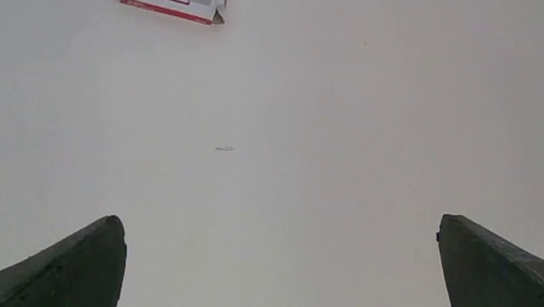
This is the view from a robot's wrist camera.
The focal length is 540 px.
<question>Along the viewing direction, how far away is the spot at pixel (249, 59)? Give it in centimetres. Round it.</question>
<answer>42 centimetres</answer>
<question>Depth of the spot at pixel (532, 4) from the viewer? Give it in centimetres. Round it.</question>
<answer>54 centimetres</answer>
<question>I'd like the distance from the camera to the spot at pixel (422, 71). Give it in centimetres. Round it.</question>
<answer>48 centimetres</answer>
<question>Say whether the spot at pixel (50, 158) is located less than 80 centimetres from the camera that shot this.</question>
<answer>yes</answer>
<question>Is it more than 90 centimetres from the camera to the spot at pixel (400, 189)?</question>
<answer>no</answer>
